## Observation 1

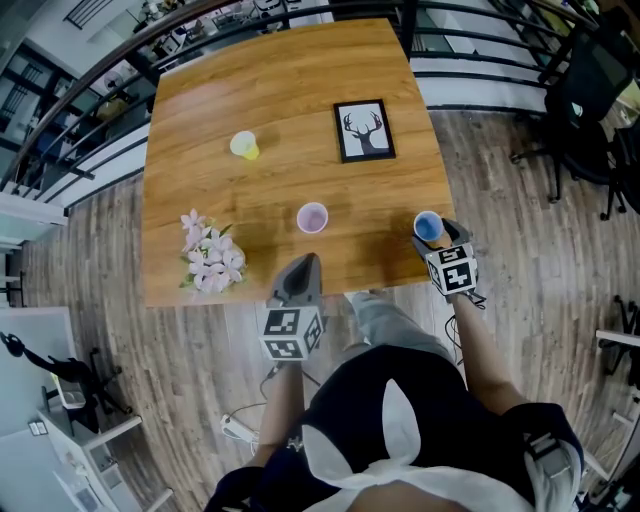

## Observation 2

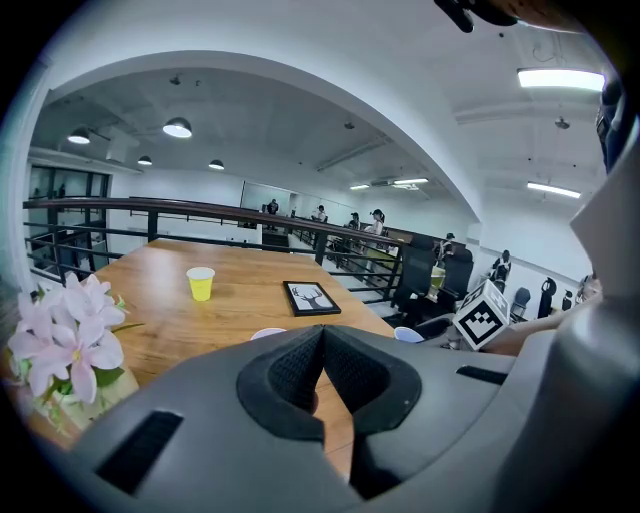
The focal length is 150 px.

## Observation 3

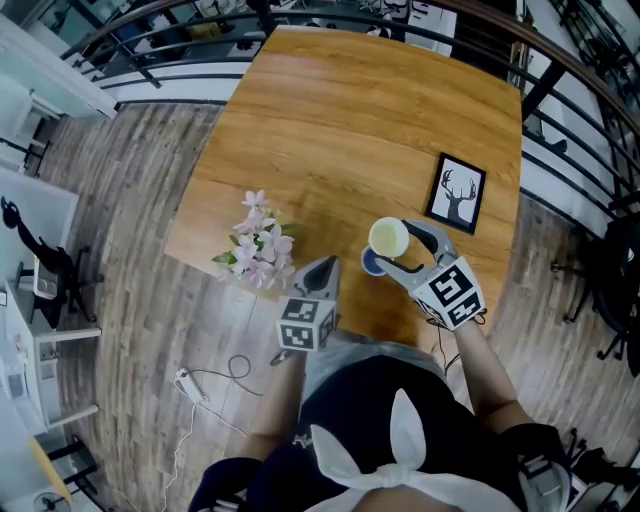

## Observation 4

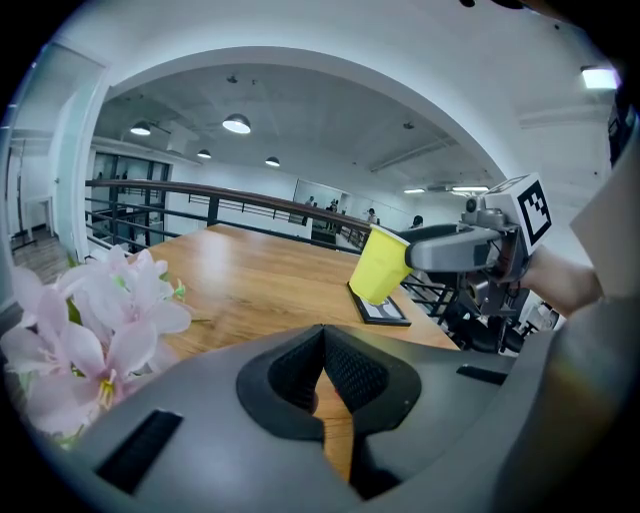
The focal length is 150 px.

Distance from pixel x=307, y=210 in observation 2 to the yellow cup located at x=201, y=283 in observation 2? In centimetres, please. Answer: Somewhere around 551 cm.
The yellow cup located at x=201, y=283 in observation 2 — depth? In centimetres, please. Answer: The yellow cup located at x=201, y=283 in observation 2 sits about 33 cm away.
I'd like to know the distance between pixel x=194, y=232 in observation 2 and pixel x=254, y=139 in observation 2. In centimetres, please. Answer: They're about 392 cm apart.
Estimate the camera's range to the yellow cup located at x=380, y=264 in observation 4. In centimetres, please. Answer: It's 15 cm away.
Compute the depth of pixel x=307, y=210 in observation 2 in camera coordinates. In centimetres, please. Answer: About 555 cm from the camera.
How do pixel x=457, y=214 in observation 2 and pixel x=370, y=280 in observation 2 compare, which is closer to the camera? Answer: It looks like pixel x=370, y=280 in observation 2 is nearer.
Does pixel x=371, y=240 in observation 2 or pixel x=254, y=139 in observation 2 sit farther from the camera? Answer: Pixel x=254, y=139 in observation 2 is the more distant one.
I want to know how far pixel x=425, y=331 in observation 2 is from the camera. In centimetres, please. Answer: Estimated at 29 cm.
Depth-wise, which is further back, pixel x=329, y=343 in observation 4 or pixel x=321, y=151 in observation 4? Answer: Pixel x=321, y=151 in observation 4 is more distant.
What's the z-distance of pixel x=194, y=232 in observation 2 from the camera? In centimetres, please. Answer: I'd estimate 465 cm.
